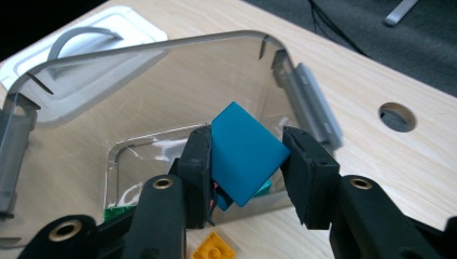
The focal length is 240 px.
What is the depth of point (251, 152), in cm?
9.1
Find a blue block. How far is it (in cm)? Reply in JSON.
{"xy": [249, 153], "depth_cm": 9.1}
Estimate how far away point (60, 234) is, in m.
0.054
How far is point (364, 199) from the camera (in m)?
0.061
